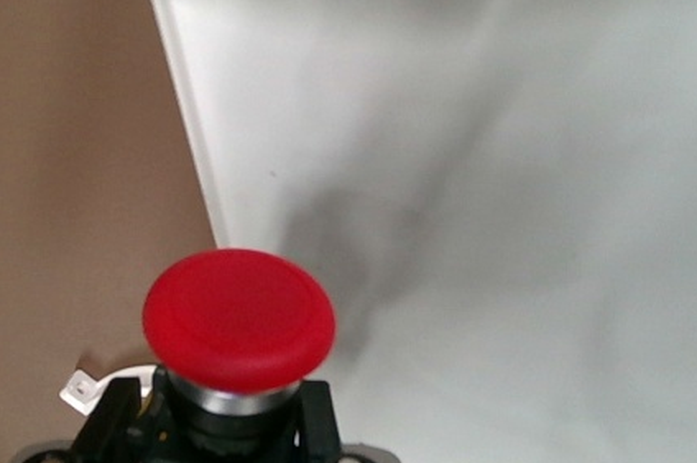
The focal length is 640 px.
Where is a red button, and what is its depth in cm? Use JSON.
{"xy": [239, 322], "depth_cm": 12.6}
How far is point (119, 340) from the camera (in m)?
0.448
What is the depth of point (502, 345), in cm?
24.5
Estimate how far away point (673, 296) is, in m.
0.225
